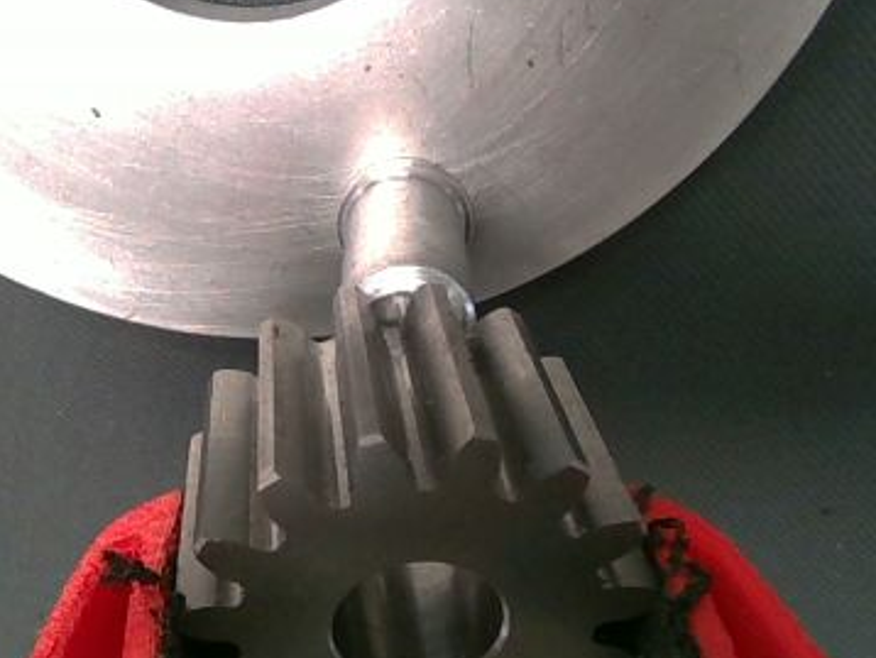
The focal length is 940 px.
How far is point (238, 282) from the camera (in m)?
0.125
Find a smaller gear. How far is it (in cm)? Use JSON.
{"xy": [414, 534], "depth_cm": 7.5}
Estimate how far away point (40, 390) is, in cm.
14.3
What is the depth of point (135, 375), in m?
0.141
